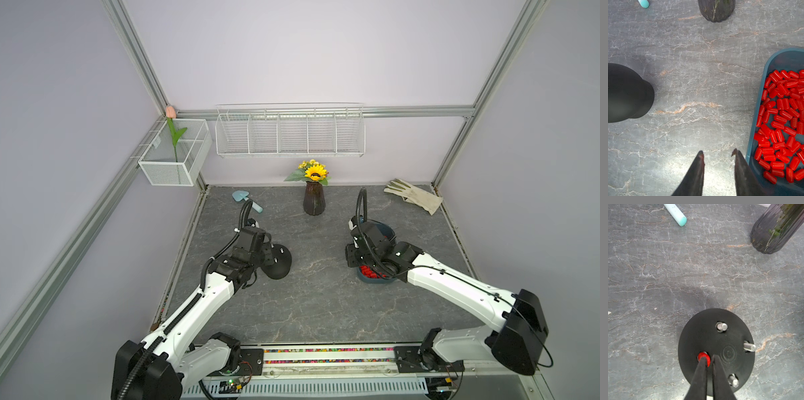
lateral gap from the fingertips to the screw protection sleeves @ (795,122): Right 15.2 centimeters
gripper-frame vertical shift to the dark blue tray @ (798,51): Up 6.6 centimeters
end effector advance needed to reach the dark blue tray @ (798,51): 14.9 centimeters
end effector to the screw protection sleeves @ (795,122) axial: 11.4 centimeters
